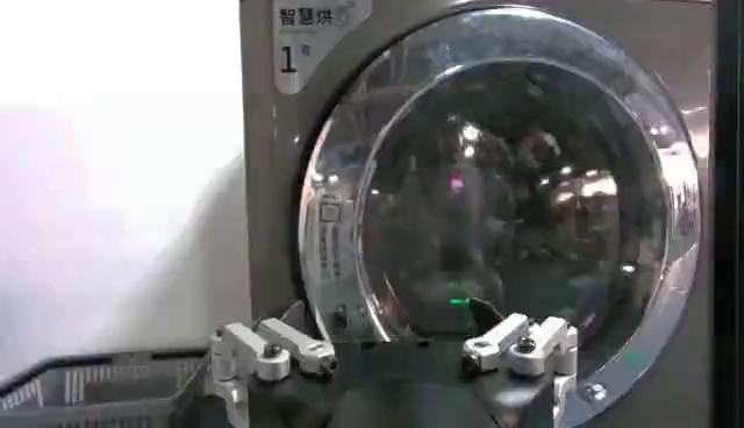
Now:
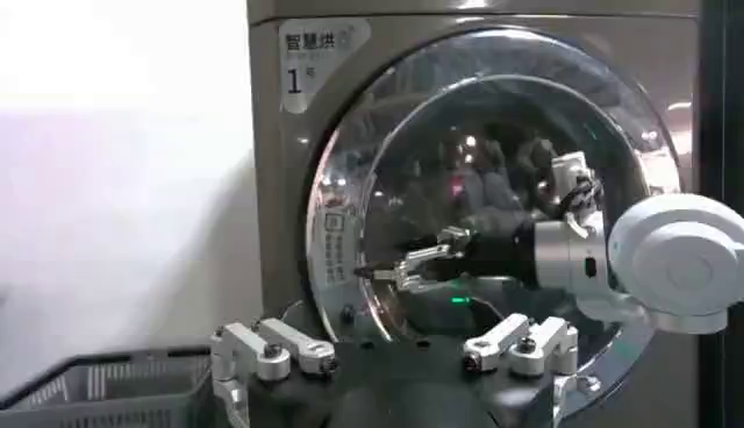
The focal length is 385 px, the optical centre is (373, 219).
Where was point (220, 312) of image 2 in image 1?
[208, 314]
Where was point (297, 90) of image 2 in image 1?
[290, 69]
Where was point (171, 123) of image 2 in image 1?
[160, 116]
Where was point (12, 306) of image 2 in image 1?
out of view
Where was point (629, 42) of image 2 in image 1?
[645, 28]
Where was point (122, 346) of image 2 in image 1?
[103, 347]
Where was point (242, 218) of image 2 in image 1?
[232, 215]
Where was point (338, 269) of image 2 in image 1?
[334, 264]
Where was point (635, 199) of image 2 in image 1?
[652, 200]
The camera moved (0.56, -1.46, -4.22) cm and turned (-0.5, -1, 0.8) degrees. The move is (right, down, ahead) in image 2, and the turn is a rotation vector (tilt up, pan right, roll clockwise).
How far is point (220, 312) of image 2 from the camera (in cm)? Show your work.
Same point in image 1: (208, 314)
Lens distortion: small
Without the rotation = (208, 314) rotated by (0.5, 1, -0.8) degrees = (218, 312)
Parallax in x = 218 - 220 = -2 px, too small to triangulate
Depth by eye ≈ 140.9 cm
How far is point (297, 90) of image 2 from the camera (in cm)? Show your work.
Same point in image 1: (290, 69)
Lens distortion: small
Without the rotation = (290, 69) rotated by (0.5, 1, -0.8) degrees = (295, 67)
Parallax in y = 67 - 90 = -23 px
Pixels from centre = 67 - 219 = -152 px
Depth = (focal length * move down - pixels from centre * move ahead) / parallax = (385 * (-1.46) - (-152) * (-4.22)) / (-23) = (-562.1 - 641.44) / (-23) = -1203.54 / (-23) = 52.3 cm
